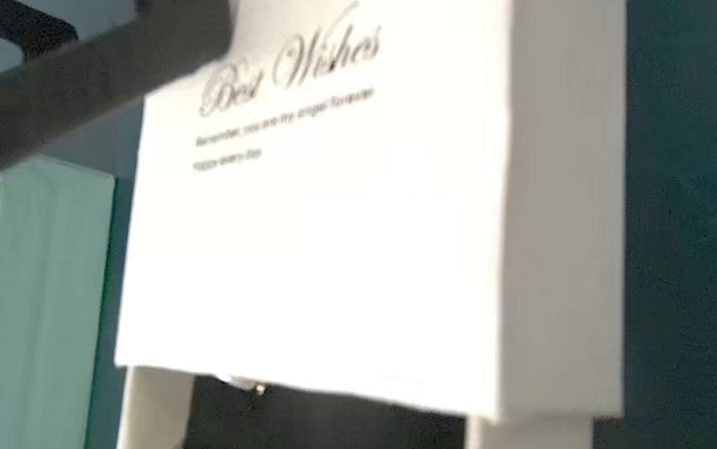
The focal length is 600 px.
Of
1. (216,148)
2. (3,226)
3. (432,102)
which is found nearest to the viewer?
(432,102)

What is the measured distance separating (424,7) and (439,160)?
0.020 meters

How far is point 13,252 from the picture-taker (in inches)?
6.94

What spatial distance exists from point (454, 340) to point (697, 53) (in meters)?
0.060

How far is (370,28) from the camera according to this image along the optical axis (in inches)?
3.30

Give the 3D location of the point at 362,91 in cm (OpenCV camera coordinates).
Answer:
(0.0, -1.6, 8.2)

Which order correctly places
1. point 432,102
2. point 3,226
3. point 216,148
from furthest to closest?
point 3,226, point 216,148, point 432,102

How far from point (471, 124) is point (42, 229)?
161 mm

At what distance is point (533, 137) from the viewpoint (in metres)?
0.073

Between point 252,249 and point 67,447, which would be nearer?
point 252,249

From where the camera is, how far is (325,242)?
8.0 centimetres

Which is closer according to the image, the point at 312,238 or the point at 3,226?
the point at 312,238

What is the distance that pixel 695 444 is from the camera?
0.083m

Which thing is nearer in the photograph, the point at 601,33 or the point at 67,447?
the point at 601,33

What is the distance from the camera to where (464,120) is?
0.235 feet

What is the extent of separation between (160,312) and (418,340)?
0.053 meters

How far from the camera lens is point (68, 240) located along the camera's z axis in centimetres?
19.0

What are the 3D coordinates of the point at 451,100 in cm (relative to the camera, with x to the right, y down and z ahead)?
(1.1, -1.3, 7.3)

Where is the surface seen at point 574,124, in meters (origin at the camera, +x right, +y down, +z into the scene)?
(0.028, -0.012, 0.083)

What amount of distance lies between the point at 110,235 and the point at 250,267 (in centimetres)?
13.1

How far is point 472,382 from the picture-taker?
6.3 centimetres

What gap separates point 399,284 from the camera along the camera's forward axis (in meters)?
0.072

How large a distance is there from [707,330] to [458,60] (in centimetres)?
5.0
